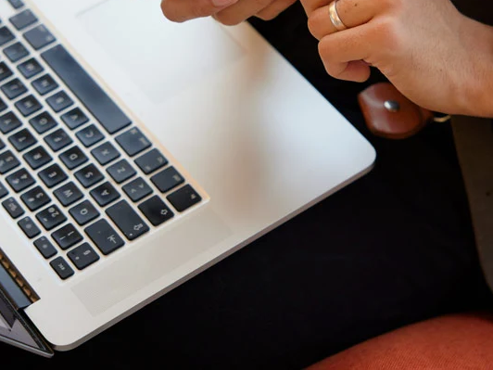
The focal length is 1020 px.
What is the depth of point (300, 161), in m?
0.633
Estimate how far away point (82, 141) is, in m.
0.623
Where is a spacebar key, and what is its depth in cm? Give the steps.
Pixel: (85, 89)
Endpoints: (48, 49), (121, 128)
Apparent size = sqrt((121 - 48)**2 + (128 - 49)**2) = 108 px
Real size ~ 6.8 cm
Depth = focal length * real size / apparent size = 1020 * 6.8 / 108 = 64.2 cm
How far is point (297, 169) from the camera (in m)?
0.630
